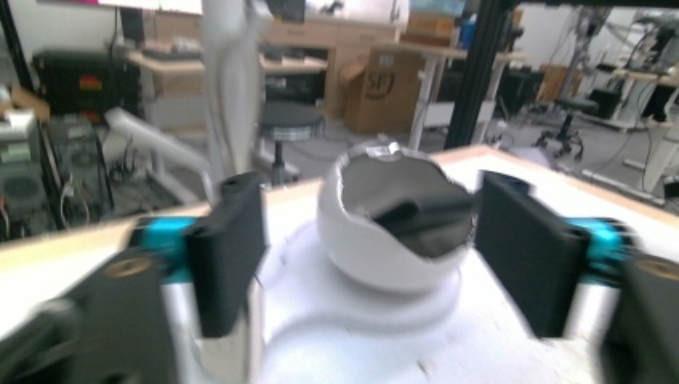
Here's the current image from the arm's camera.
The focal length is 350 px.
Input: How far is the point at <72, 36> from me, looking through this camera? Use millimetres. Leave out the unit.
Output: 2204
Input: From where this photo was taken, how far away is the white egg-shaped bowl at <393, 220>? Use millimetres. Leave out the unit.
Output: 234
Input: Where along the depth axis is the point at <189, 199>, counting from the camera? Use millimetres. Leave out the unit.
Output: 1581
